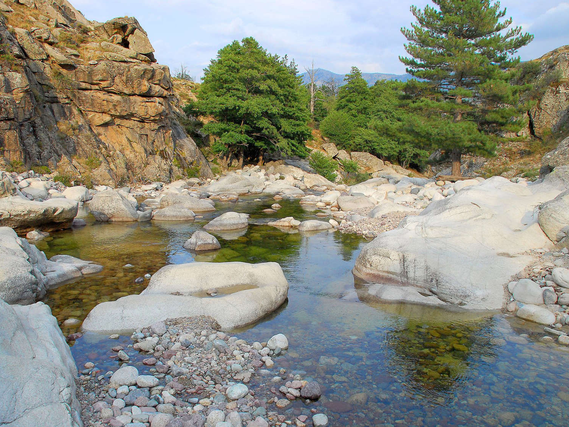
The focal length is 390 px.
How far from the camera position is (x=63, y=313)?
729 cm

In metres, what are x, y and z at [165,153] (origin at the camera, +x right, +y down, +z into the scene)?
(-9.29, -4.71, 30.08)

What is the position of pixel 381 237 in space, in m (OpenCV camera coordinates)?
(2.59, 0.64, 10.34)

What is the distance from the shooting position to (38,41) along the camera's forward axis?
26.2 meters

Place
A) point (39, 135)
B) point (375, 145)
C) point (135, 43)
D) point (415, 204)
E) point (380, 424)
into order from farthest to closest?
point (375, 145) → point (135, 43) → point (39, 135) → point (415, 204) → point (380, 424)

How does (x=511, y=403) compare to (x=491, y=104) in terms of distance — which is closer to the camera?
(x=511, y=403)

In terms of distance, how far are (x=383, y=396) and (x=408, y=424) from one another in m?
0.56

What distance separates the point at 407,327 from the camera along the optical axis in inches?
285

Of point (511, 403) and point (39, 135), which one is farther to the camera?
point (39, 135)

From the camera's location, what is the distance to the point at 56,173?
23.0 meters

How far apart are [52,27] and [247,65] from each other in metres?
14.5

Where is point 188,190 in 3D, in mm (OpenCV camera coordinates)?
(-6395, -1504, 25623)

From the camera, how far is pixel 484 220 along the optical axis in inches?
402

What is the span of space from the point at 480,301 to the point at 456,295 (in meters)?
0.46

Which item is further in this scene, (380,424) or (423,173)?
(423,173)

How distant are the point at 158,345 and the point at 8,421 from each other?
2892mm

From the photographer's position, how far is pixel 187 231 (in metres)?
14.8

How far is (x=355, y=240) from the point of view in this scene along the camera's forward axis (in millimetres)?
14041

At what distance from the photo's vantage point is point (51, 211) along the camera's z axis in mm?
12982

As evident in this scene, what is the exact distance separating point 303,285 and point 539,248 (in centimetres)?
576

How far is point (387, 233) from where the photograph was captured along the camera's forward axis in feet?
34.7

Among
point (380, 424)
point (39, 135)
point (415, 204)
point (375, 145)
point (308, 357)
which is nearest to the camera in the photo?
point (380, 424)

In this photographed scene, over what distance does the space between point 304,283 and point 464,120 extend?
18596 millimetres
